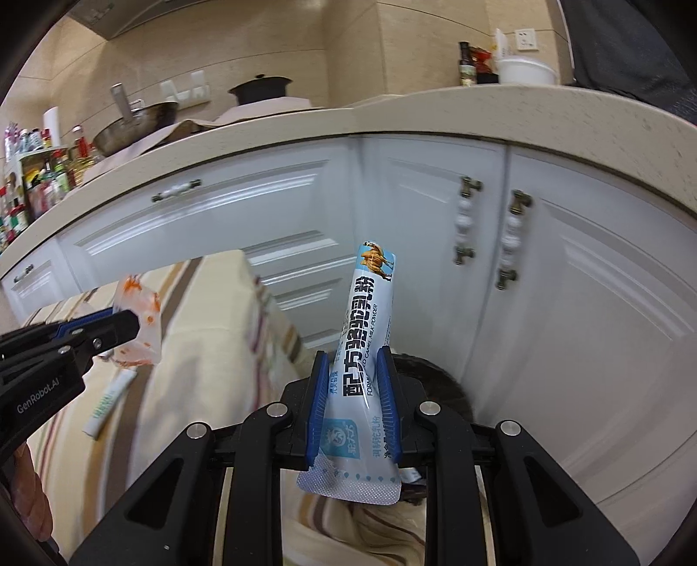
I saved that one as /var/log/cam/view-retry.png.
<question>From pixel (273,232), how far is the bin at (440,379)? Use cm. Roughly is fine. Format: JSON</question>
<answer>{"result_cm": 47}</answer>
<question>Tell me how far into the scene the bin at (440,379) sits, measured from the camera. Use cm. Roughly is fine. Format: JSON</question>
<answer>{"result_cm": 45}</answer>
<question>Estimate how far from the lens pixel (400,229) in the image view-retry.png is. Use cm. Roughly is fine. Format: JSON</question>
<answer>{"result_cm": 51}</answer>
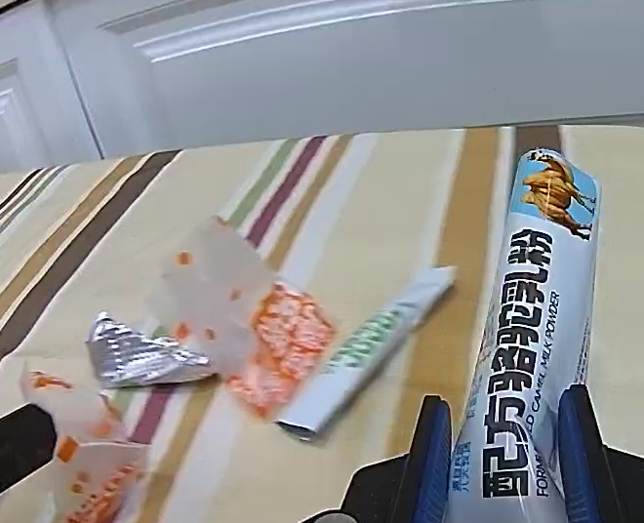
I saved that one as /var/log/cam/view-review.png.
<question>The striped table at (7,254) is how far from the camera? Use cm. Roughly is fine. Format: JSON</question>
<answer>{"result_cm": 40}</answer>
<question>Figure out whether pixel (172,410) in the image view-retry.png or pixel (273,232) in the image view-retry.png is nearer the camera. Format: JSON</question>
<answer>{"result": "pixel (172,410) in the image view-retry.png"}</answer>
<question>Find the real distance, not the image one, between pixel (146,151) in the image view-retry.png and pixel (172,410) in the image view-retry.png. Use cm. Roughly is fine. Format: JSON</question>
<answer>{"result_cm": 55}</answer>
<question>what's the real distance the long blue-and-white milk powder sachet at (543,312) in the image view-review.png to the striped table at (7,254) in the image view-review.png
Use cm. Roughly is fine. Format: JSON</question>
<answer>{"result_cm": 40}</answer>
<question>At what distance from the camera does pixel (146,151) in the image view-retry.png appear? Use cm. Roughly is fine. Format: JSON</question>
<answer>{"result_cm": 39}</answer>
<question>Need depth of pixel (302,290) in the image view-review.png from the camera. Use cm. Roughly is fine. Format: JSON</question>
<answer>{"result_cm": 27}</answer>
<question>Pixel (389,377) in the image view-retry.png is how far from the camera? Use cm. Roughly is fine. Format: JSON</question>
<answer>{"result_cm": 10}</answer>
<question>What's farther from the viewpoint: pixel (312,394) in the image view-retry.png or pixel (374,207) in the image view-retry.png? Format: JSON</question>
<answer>{"result": "pixel (374,207) in the image view-retry.png"}</answer>
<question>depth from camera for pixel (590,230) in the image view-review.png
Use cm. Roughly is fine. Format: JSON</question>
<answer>{"result_cm": 13}</answer>
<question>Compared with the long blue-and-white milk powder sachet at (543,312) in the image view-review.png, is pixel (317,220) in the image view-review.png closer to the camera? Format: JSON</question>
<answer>{"result": false}</answer>
